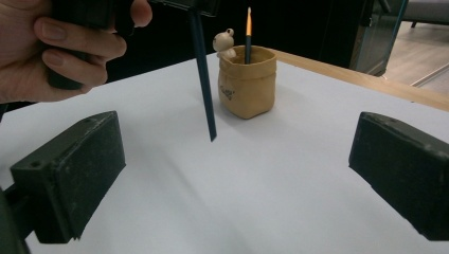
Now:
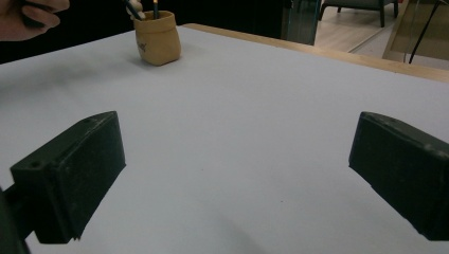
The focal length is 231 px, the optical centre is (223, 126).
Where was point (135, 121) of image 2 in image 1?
[232, 239]
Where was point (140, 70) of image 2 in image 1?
[224, 125]
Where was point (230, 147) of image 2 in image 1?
out of view
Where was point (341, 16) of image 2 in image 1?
[416, 32]
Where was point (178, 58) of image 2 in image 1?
[269, 109]
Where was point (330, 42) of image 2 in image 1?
[404, 63]
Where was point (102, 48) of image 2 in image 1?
[171, 80]
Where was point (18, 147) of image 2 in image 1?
out of view
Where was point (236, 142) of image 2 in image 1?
out of view
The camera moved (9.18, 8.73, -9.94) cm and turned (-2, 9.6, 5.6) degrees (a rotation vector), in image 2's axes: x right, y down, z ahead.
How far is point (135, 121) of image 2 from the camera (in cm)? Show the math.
Match in image 1: (232, 239)
Lens distortion: small
Corrected for the turn = (232, 239) rotated by (2, -9.6, -5.6) degrees = (204, 230)
Disparity in y = 230 − 121 = 109 px
Pixels from centre = 230 − 126 = 104 px
Depth = (focal length × move down − pixels from centre × move ahead) ÷ disparity = (231 × 8.73 − 104 × (-9.94)) ÷ 109 = (2016.63 − (-1033.76)) ÷ 109 = 3050.39 ÷ 109 = 28.0 cm
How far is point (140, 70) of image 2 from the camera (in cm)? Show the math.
Match in image 1: (224, 125)
Lens distortion: small
Corrected for the turn = (224, 125) rotated by (2, -9.6, -5.6) degrees = (184, 119)
Disparity in y = 119 − 70 = 49 px
Pixels from centre = 119 − 126 = -7 px
Depth = (focal length × move down − pixels from centre × move ahead) ÷ disparity = (231 × 8.73 − (-7) × (-9.94)) ÷ 49 = (2016.63 − 69.58) ÷ 49 = 1947.05 ÷ 49 = 39.7 cm
